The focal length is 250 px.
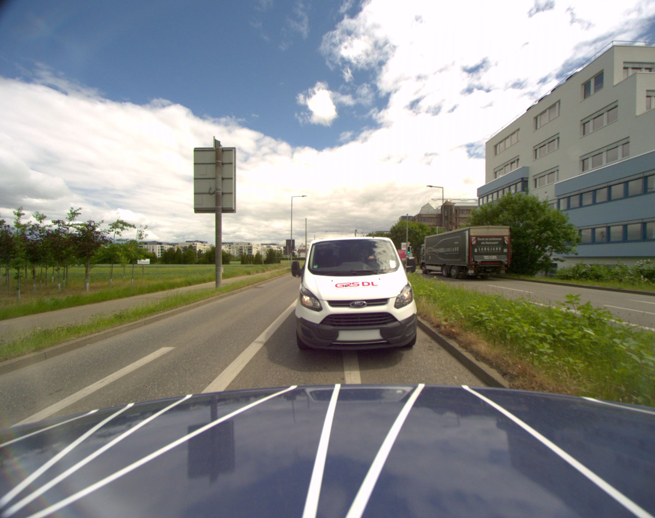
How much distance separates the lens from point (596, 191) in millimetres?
25720

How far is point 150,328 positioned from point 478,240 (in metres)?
15.4

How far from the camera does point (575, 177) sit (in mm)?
24692

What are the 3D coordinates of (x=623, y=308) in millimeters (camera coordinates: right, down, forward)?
(9159, 1540, 7213)

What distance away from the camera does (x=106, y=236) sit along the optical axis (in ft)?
59.7

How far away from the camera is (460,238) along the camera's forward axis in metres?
16.0

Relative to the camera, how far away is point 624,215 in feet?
64.2

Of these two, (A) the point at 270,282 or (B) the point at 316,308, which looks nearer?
(B) the point at 316,308

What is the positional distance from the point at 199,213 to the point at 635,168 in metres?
32.4

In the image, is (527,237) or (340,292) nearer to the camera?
(340,292)

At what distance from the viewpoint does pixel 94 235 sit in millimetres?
17796

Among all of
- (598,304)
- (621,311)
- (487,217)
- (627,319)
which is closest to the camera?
(627,319)

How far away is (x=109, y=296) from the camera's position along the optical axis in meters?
14.1

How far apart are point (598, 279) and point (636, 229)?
10486 millimetres

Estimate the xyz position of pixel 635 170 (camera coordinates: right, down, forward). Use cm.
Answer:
(2480, -709, 1880)

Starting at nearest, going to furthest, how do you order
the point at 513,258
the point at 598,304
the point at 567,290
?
the point at 598,304
the point at 567,290
the point at 513,258

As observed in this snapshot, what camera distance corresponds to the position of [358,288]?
3.68 m

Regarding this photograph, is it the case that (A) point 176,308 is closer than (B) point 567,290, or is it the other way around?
(A) point 176,308

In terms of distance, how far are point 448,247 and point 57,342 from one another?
19.2m

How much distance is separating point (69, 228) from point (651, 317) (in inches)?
1269

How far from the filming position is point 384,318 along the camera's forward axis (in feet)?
10.8

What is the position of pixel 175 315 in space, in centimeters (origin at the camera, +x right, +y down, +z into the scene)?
(-440, 166, 743)

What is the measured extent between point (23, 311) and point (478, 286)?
66.8ft
